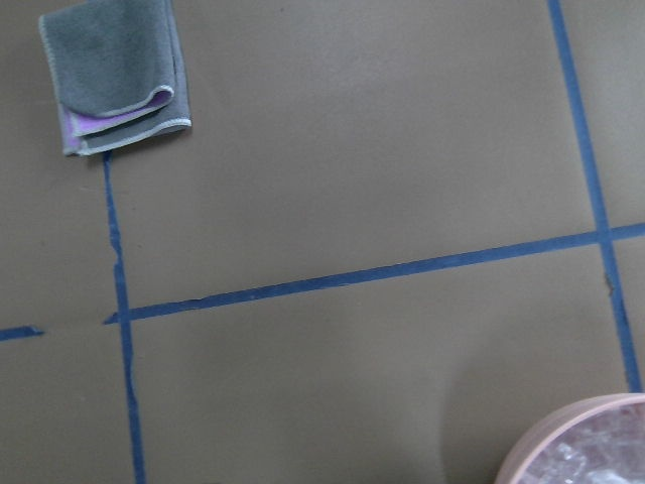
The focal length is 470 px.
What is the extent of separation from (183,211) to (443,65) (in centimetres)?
25.7

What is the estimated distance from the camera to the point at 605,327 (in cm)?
36.6

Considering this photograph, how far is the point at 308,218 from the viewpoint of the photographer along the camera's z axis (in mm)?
397

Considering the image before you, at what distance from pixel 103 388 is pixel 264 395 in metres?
0.141

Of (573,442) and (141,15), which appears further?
(141,15)

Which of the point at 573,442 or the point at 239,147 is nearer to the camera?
the point at 573,442

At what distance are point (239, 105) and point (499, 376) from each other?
315mm

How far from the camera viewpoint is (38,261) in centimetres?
41.6

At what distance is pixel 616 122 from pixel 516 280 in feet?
0.504

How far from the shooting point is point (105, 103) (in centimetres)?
41.3

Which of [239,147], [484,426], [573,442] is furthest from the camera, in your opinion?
[239,147]

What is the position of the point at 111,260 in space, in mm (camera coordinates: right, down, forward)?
(-187, 18, 410)

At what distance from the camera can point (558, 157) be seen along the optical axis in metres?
0.381

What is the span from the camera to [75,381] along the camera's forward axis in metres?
0.403

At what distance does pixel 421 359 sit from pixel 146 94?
1.061 ft

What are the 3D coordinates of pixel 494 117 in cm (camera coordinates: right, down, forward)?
(14.2, -10.3, 38.9)

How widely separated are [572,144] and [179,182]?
333 mm

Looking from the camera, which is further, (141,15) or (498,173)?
(141,15)

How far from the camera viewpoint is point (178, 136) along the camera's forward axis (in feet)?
1.362

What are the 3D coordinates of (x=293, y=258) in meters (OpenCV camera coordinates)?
(-0.025, 0.015, 0.395)

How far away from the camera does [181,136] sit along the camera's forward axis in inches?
16.33

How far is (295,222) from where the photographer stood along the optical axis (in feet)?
1.305

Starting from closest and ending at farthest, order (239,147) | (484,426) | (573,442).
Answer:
(573,442) → (484,426) → (239,147)
